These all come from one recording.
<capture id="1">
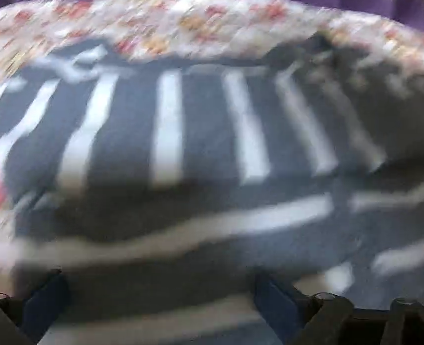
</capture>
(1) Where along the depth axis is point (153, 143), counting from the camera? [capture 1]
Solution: 182 millimeters
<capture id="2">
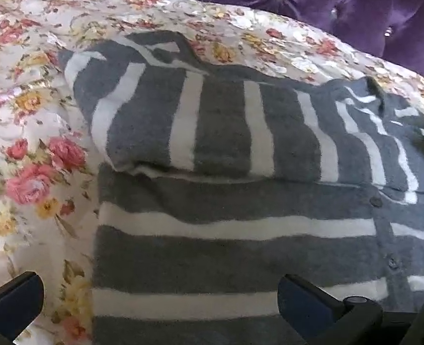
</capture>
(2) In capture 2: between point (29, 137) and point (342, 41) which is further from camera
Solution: point (342, 41)
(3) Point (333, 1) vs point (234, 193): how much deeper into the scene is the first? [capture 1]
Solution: 298 millimeters
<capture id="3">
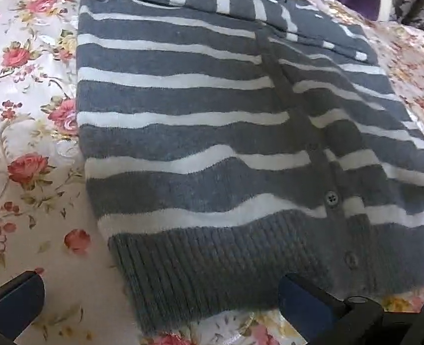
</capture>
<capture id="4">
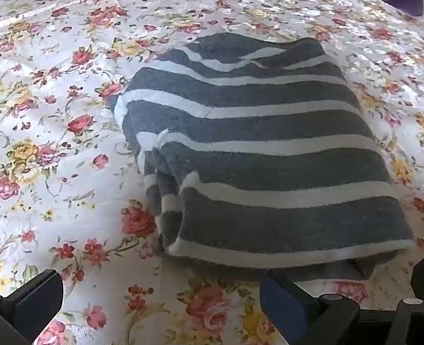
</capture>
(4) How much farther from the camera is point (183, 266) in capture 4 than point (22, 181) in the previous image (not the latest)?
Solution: 34 millimeters
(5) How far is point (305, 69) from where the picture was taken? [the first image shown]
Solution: 285 millimeters
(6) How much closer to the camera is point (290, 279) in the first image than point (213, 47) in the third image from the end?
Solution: 208 millimeters
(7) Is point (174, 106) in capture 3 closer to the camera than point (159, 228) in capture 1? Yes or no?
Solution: no
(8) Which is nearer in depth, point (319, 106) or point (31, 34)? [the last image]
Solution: point (319, 106)
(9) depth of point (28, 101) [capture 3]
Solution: 211 millimeters
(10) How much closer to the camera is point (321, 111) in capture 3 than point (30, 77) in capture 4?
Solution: 83 millimeters
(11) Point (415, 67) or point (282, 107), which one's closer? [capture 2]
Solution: point (282, 107)
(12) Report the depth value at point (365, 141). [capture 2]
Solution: 238 millimeters
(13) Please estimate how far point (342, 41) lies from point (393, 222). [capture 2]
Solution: 376 millimeters
